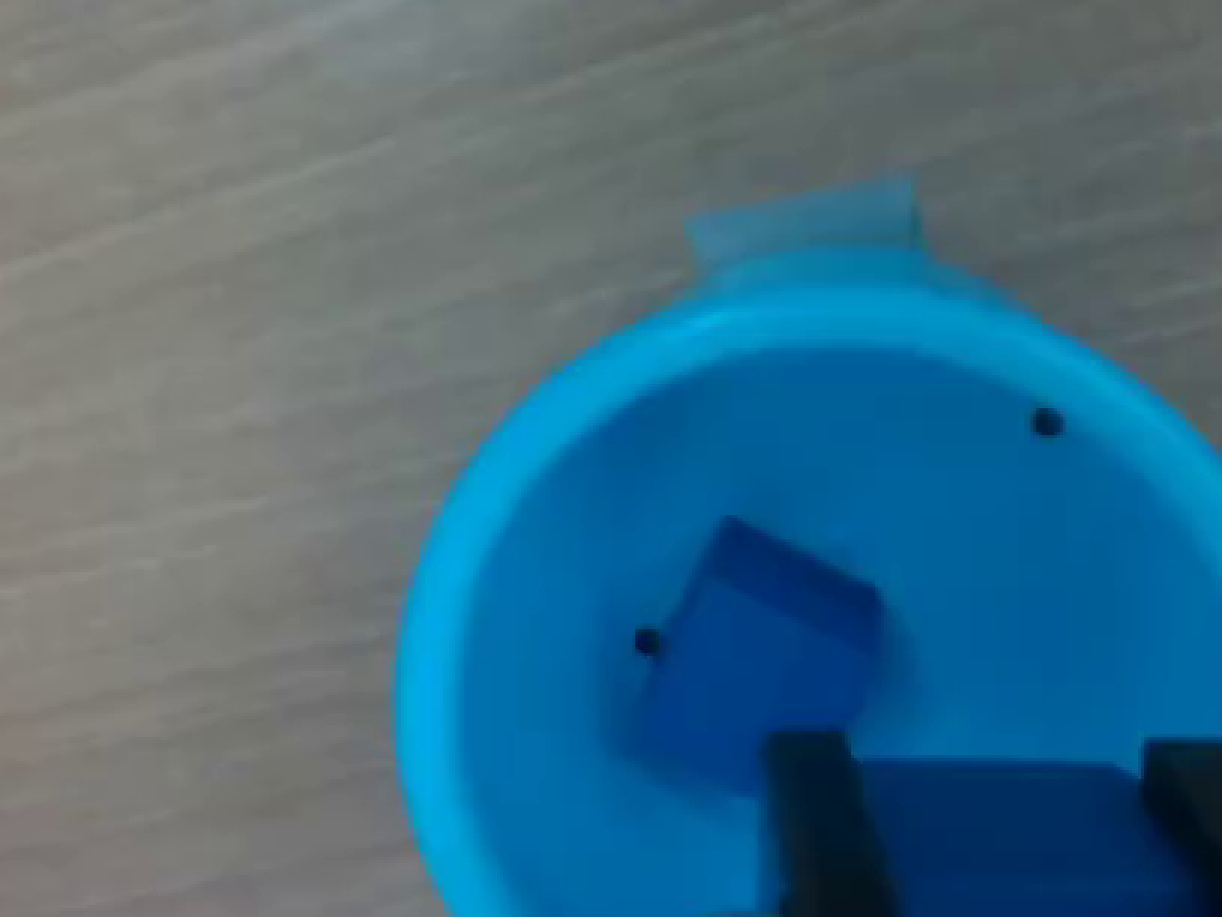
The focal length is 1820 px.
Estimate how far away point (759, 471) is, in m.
0.265
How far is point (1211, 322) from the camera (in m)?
0.261
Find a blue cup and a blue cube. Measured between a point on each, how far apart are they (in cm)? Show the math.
Blue cup: pixel (1091, 594), depth ≈ 25.1 cm
Blue cube: pixel (771, 639), depth ≈ 24.1 cm
Gap in the image plane ≈ 4.5 cm
Depth gap = 25.1 − 24.1 = 1.0 cm
Total distance = √(gap in the image plane² + depth gap²) = √(4.5² + 1.0²) = 4.6 cm
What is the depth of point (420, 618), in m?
0.202
